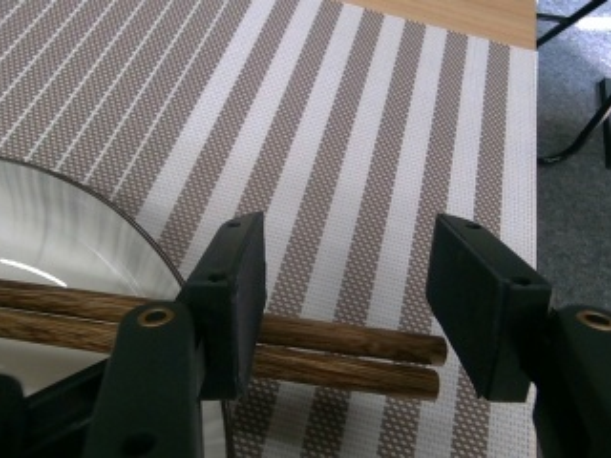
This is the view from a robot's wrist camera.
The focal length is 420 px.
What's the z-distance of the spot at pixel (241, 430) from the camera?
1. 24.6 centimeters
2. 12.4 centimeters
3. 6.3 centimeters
2.
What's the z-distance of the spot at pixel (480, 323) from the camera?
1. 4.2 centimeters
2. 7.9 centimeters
2.
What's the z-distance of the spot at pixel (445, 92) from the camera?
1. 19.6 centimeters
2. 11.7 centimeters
1.
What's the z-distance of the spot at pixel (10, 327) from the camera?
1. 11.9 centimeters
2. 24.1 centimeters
1.
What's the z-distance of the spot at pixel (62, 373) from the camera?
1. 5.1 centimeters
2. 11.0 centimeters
2.
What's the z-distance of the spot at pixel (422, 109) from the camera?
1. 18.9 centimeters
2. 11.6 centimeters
1.
